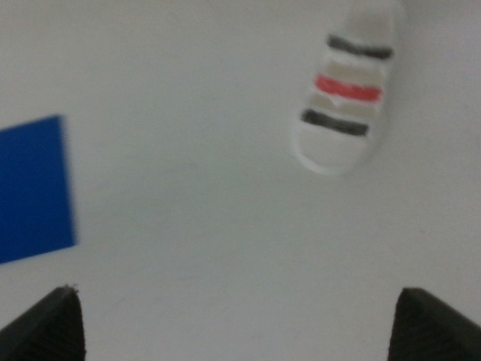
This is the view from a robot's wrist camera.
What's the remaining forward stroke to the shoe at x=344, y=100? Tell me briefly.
Still 7.9 in.
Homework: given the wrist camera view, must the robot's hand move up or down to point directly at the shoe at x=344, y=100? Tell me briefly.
Move the hand up.
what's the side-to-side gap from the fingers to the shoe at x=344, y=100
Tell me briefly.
2.9 in to the right, approximately.
